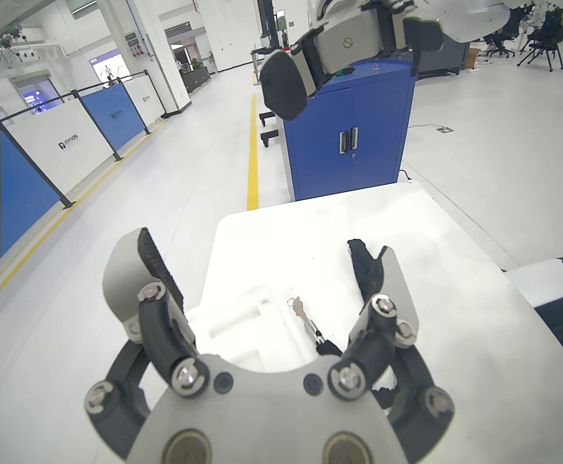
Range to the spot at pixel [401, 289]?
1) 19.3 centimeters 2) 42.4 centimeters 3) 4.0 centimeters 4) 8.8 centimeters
4
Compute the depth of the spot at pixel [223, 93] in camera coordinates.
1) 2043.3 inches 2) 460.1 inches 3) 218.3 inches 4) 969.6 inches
3
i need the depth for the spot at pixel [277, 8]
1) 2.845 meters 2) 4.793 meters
2
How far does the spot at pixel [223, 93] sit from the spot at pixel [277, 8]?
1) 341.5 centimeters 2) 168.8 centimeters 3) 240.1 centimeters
3
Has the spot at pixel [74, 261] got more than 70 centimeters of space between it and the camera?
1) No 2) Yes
2
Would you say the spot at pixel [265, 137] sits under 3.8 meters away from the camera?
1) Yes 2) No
1
